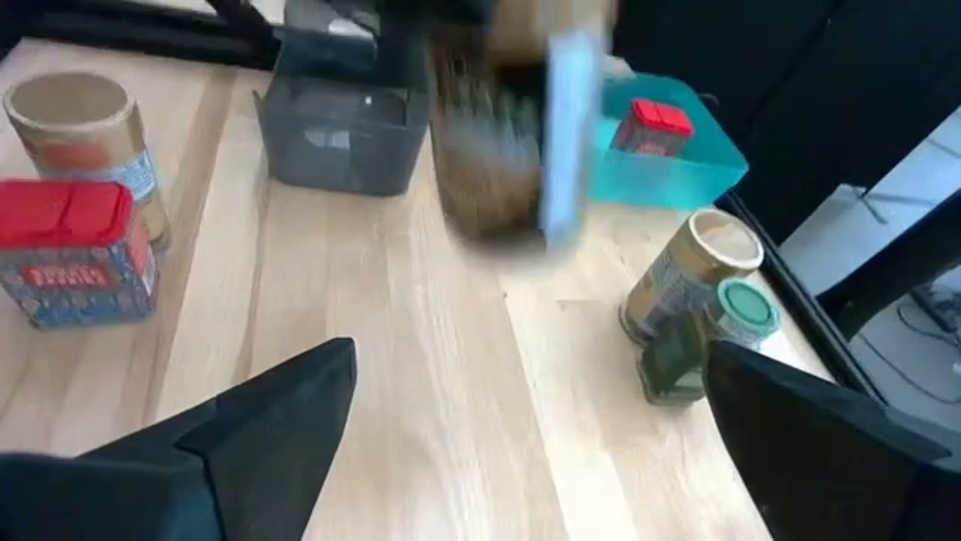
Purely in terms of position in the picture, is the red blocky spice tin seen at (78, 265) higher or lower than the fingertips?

higher

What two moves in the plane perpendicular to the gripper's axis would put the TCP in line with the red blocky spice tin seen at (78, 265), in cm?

left: 23.2 centimeters; down: 3.3 centimeters

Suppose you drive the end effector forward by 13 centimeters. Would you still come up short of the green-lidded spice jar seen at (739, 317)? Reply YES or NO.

YES

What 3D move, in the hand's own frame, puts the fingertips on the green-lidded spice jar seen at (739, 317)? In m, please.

right: 0.149 meters; down: 0.076 meters; forward: 0.177 meters

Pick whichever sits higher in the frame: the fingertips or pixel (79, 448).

the fingertips

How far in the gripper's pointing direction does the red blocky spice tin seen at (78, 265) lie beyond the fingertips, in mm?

roughly 153 millimeters

